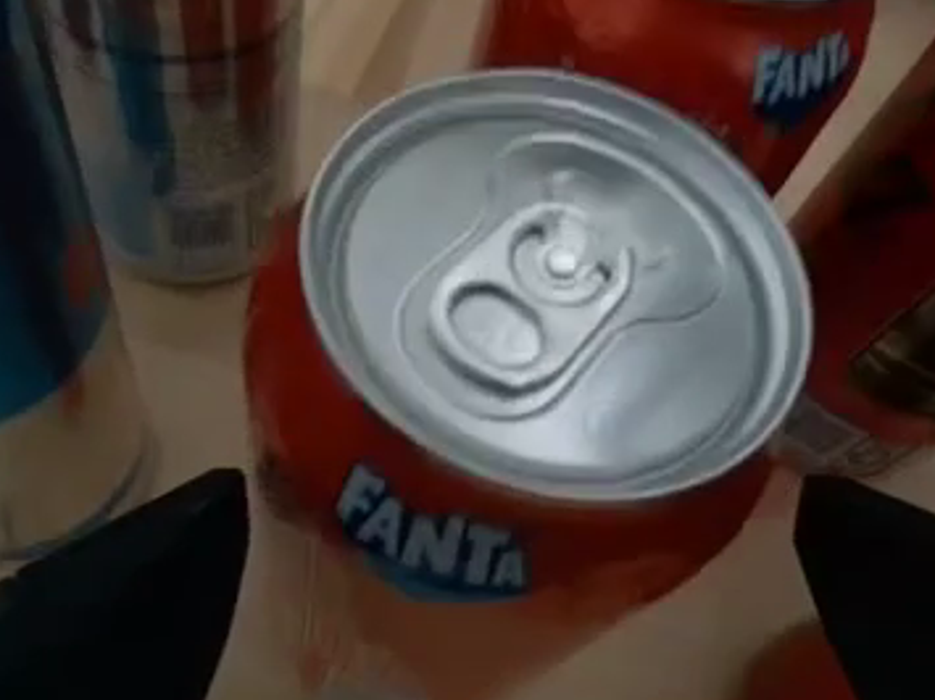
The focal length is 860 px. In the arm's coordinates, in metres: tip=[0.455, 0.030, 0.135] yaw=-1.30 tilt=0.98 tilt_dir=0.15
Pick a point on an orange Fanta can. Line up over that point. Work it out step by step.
Orange Fanta can: pixel (528, 388)
Spot straight below the gripper: (533, 517)
Gap right in the image ≈ -0.009 m
Gap up in the image ≈ -0.003 m
Image right, in the arm's axes = (cos(yaw), sin(yaw)) = (cos(-1.30), sin(-1.30)) = (0.267, -0.964)
Image up, in the arm's axes = (-sin(yaw), cos(yaw)) = (0.964, 0.267)
Move = gap right * image right + gap up * image up = -0.009 * (0.267, -0.964) + (-0.003) * (0.964, 0.267) = (-0.005, 0.008) m
New position = tip + move = (0.455, 0.030) + (-0.005, 0.008) = (0.450, 0.038) m
Length of the move = sqrt((-0.005)^2 + 0.008^2) = 0.009 m
Already lined up (within 0.02 m)? 0.009 < 0.02, so yes
